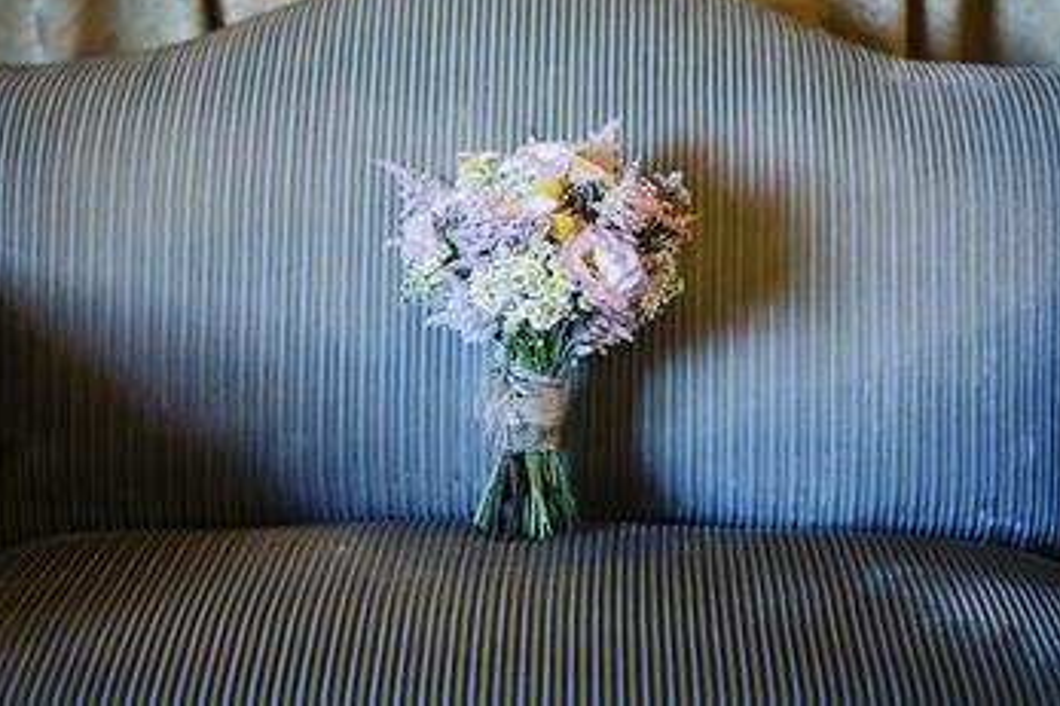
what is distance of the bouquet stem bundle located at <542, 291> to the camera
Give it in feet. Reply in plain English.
The depth is 6.6ft.
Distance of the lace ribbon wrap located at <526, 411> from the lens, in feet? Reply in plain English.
Roughly 6.9ft.
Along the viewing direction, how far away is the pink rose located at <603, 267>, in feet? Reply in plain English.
Looks like 6.6ft.
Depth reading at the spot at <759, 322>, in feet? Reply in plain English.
It's about 7.3ft away.
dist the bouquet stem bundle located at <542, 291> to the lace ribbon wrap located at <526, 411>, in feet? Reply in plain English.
About 0.5ft, straight-line.
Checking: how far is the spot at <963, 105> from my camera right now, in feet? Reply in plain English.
The spot at <963, 105> sits about 7.4ft away.
